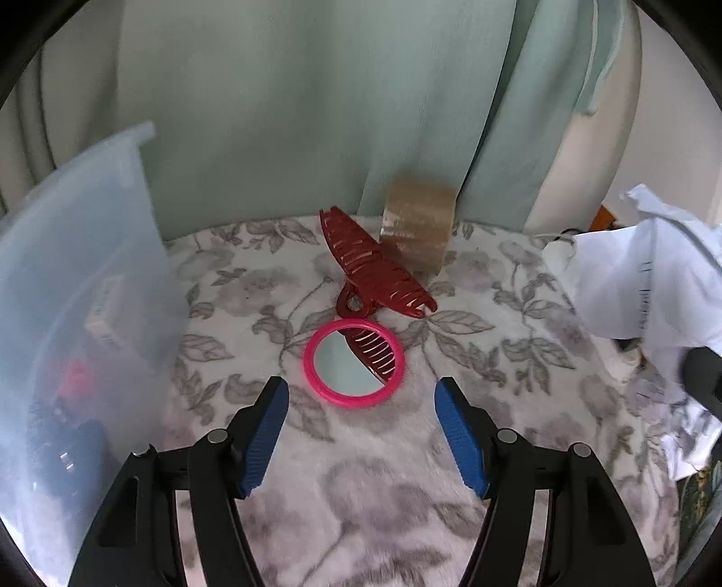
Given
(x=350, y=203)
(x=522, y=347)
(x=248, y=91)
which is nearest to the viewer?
(x=248, y=91)

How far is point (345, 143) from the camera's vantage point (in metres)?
0.22

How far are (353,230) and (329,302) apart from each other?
6.5cm

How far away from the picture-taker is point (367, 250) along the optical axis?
20.2 cm

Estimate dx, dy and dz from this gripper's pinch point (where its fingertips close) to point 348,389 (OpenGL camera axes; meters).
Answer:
(-0.008, -0.020, -0.056)

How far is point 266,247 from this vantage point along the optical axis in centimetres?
28.2

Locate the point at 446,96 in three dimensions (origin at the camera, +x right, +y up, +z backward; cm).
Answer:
(6.6, 16.4, -15.9)

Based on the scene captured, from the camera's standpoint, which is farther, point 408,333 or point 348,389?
point 408,333

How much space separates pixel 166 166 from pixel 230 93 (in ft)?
0.36

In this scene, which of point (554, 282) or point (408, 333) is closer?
point (408, 333)

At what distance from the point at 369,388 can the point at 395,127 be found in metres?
0.22

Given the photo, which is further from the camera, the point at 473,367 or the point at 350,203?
the point at 350,203

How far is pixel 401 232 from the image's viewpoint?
0.21 metres

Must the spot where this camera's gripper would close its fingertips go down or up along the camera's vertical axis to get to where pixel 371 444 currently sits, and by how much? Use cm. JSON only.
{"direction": "down", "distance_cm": 5.0}

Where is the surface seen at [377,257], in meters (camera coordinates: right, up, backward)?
(0.013, 0.038, -0.199)

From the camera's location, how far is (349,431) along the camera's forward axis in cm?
16.7

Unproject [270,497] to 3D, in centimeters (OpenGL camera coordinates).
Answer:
(-5.4, -11.4, -13.4)

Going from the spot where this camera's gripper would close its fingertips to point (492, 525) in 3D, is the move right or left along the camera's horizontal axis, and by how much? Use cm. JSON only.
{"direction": "right", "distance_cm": 2.9}

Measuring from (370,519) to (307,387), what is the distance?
9.9cm

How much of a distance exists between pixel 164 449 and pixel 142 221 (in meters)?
0.16

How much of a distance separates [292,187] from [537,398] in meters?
0.29

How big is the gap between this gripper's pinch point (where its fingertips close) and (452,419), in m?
0.05

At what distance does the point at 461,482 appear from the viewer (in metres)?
0.14

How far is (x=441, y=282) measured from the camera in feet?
0.85

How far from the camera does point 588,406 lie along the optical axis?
173 millimetres

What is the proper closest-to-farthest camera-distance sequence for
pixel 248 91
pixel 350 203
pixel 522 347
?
pixel 248 91 → pixel 522 347 → pixel 350 203

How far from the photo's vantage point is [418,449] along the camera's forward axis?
159mm
